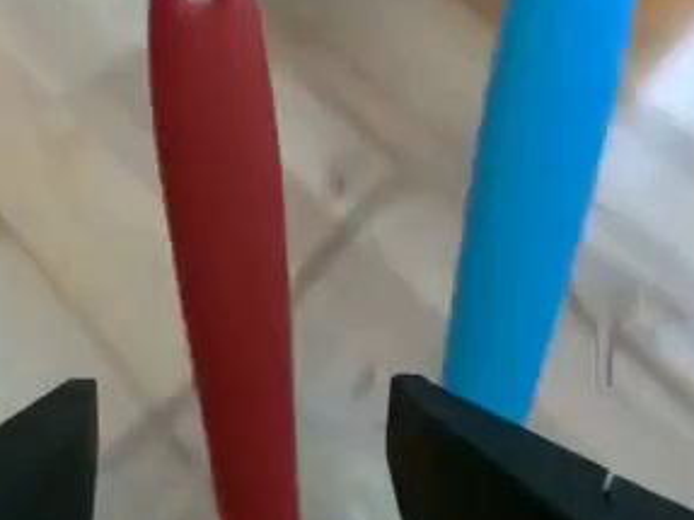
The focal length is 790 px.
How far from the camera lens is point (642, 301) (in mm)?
286

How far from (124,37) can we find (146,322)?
12.0 cm

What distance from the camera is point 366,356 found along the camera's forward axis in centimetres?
25.3

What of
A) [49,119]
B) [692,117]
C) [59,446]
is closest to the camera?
[59,446]

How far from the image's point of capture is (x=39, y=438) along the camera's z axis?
0.257ft

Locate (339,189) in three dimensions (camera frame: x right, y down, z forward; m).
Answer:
(-0.004, -0.024, 0.281)

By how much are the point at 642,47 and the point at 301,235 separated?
0.557 ft

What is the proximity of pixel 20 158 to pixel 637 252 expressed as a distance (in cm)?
21.5

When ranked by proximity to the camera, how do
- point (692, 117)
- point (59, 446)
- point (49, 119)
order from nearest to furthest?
point (59, 446) < point (49, 119) < point (692, 117)

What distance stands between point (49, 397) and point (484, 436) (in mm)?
51

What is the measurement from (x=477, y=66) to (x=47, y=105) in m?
0.165

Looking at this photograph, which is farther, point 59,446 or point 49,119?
point 49,119

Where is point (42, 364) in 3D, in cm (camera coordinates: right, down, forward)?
(-9.2, 3.2, 22.6)

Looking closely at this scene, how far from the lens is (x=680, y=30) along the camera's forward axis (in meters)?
0.355

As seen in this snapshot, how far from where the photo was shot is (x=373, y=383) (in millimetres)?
249

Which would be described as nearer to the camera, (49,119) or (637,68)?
(49,119)

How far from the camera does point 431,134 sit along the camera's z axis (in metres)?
0.302

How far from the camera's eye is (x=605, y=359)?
272 millimetres

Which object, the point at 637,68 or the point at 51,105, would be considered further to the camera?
the point at 637,68

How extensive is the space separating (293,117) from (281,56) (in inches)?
1.13

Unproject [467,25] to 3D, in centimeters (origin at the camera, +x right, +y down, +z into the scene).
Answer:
(4.6, -9.3, 33.2)

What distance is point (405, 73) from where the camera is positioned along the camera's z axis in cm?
31.3

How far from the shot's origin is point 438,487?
9.4 cm
